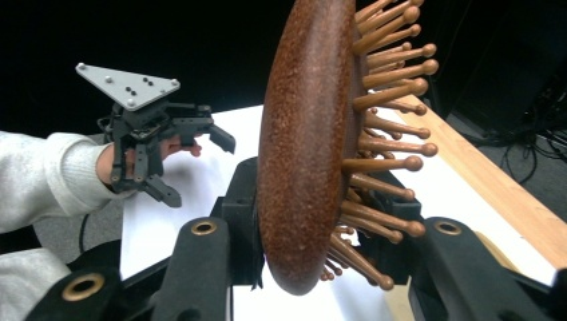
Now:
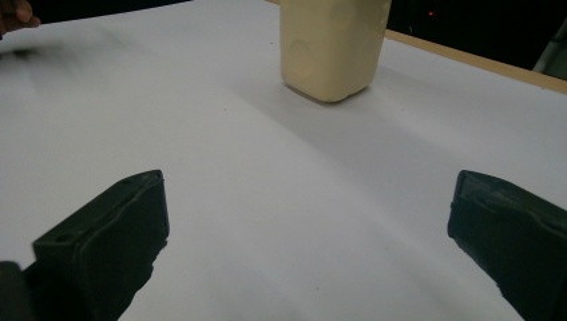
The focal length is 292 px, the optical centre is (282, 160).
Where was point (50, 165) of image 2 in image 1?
out of view
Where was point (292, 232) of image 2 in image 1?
out of view
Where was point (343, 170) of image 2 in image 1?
out of view
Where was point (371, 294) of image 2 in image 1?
out of view
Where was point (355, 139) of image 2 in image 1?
out of view
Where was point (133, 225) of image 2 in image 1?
on the gripper
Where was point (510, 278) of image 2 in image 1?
on the gripper
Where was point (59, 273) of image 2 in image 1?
on the gripper
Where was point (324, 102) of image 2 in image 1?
out of view
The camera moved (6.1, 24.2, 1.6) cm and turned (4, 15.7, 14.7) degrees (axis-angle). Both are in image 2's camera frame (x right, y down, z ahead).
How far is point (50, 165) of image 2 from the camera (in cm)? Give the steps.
Same point in image 1: out of view, so can't triangulate
Estimated depth ≈ 22.5 cm
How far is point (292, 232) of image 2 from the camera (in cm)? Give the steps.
Same point in image 1: out of view, so can't triangulate
Estimated depth ≈ 18.0 cm
